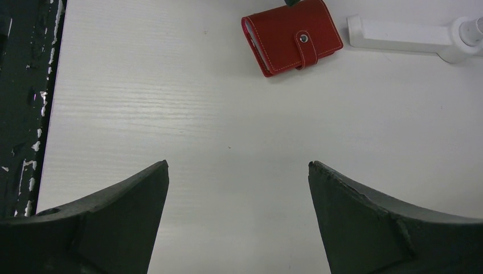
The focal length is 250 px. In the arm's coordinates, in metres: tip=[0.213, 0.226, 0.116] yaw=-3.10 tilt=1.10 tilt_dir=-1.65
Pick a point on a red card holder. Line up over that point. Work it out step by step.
Red card holder: pixel (290, 33)
Going straight down, the gripper lands at: (213, 174)
Offset right in the image: about 0.082 m
Offset up in the image: about 0.160 m
Image right, in the arm's axes = (cos(yaw), sin(yaw)) = (cos(-3.10), sin(-3.10)) = (-0.999, -0.042)
Image up, in the arm's axes = (-sin(yaw), cos(yaw)) = (0.042, -0.999)
Move = offset right * image right + offset up * image up = 0.082 * (-0.999, -0.042) + 0.160 * (0.042, -0.999) = (-0.075, -0.163) m
Goal = tip + move = (0.213, 0.226) + (-0.075, -0.163) = (0.138, 0.063) m
Length of the move = sqrt((-0.075)^2 + (-0.163)^2) = 0.179 m
Lined up already (within 0.02 m)? 0.179 >= 0.02, so no
